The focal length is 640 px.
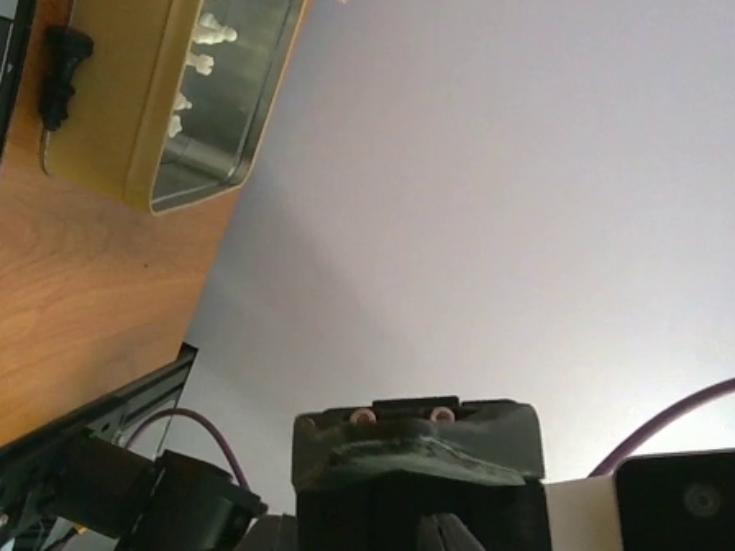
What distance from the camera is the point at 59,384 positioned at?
1.417ft

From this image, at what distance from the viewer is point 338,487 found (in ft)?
0.551

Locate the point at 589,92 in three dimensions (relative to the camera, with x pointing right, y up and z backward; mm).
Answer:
(257, 211, -763)

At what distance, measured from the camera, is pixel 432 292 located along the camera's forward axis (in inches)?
30.32

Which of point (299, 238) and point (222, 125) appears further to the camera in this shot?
point (299, 238)

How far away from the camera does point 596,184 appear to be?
76.3cm

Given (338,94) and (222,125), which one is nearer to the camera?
(222,125)

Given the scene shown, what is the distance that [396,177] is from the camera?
0.768m

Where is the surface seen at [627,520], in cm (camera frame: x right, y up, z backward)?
(6.9, -6.5, -16.7)

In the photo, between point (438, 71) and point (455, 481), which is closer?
point (455, 481)

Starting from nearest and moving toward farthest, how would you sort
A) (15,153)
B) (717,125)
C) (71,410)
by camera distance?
(15,153)
(71,410)
(717,125)

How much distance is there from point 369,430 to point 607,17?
0.778 meters

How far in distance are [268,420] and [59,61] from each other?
564mm

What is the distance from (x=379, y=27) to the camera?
0.763 meters

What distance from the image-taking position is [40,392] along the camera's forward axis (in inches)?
15.92

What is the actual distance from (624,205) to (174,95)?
1.971ft

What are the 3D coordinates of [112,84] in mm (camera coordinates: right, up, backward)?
(-121, 90, -304)

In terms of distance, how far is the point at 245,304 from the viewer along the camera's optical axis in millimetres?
772

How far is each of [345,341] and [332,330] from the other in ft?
0.069

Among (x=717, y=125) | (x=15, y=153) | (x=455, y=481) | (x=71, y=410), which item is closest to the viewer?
(x=455, y=481)

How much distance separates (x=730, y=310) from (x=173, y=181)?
65.7 centimetres

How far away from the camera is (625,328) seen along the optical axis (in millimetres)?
762

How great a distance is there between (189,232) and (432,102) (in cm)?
33.8
